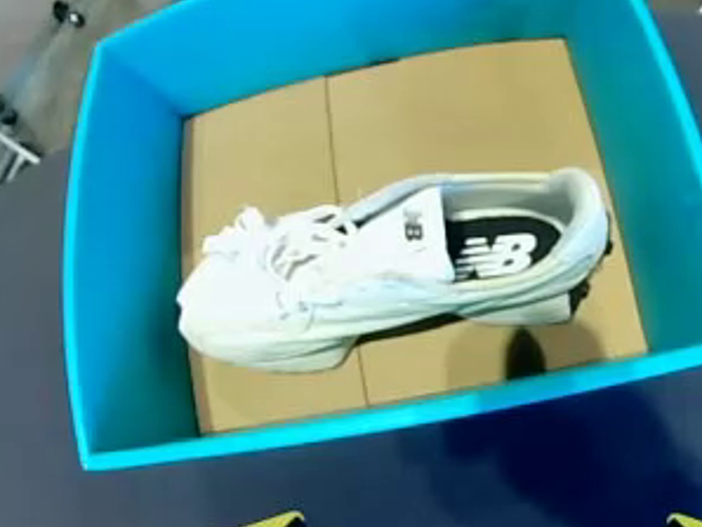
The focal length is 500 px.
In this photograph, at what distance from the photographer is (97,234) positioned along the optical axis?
310 millimetres

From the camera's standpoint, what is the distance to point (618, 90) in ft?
0.954

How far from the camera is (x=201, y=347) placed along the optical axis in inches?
13.28

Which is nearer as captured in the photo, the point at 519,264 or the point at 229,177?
the point at 519,264

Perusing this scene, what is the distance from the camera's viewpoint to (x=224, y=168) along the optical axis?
16.65 inches

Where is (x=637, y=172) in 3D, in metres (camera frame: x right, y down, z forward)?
(0.182, -0.066, 0.284)

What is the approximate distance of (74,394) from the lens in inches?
10.22

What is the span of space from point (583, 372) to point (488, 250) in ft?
0.427

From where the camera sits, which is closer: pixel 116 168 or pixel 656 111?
pixel 656 111

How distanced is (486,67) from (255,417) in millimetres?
340

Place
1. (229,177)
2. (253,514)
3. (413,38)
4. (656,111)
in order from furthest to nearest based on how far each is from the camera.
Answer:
(229,177), (413,38), (253,514), (656,111)

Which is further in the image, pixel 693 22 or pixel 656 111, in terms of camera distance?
pixel 693 22

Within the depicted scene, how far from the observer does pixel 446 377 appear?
0.343 m

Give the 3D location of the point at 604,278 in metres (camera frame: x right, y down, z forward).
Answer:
(0.183, 0.008, 0.328)

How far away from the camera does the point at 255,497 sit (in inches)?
14.07

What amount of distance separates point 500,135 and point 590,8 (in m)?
0.126

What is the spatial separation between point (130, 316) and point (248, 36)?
22.1cm

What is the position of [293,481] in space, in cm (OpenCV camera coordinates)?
(-5.1, 16.2, 35.3)

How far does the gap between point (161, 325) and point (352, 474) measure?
18.4 cm

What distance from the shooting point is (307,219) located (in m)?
0.297

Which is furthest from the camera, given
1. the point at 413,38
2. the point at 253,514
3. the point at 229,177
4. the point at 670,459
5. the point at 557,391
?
the point at 229,177

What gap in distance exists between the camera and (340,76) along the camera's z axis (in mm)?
419

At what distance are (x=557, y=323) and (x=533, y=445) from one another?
0.091m
